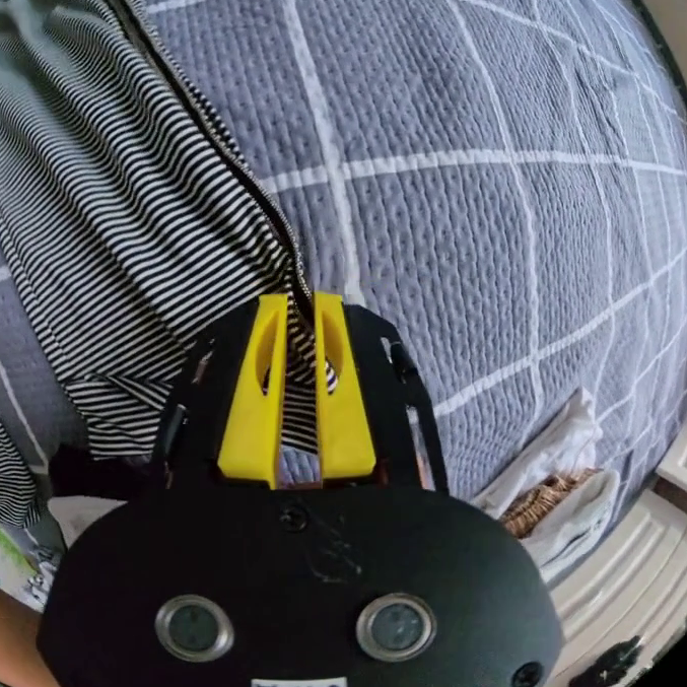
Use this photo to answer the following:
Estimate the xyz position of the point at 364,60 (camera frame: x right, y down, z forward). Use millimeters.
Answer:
(19, -179, 124)

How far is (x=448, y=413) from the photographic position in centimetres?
20.3

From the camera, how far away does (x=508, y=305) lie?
19.5cm

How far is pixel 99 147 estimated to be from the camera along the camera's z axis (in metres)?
0.098

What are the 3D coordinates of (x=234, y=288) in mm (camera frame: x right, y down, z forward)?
(-56, -27, 137)

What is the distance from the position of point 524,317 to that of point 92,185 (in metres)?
0.307

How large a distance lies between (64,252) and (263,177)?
130 mm

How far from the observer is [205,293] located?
0.132 metres

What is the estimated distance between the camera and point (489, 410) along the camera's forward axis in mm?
213

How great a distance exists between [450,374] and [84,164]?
0.271 m

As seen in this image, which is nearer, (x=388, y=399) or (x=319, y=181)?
(x=388, y=399)

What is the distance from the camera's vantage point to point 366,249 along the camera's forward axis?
15.9 centimetres

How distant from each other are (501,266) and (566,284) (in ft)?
0.281

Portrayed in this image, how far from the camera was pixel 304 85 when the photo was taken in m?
0.123

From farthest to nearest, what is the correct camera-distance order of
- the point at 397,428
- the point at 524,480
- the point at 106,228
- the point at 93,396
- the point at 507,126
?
the point at 524,480 → the point at 507,126 → the point at 93,396 → the point at 106,228 → the point at 397,428

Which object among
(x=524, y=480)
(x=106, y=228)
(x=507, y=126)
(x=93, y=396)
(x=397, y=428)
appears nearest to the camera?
(x=397, y=428)

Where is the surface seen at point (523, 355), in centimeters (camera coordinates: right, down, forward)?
(14.8, 1.4, 21.1)

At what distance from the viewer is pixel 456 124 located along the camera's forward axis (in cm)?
15.0

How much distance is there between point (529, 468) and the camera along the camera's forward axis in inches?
9.41

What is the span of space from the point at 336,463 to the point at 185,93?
7.30 inches

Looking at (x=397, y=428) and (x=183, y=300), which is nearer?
(x=397, y=428)

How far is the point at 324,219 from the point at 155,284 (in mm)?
99

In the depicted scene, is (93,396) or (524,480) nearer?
(93,396)
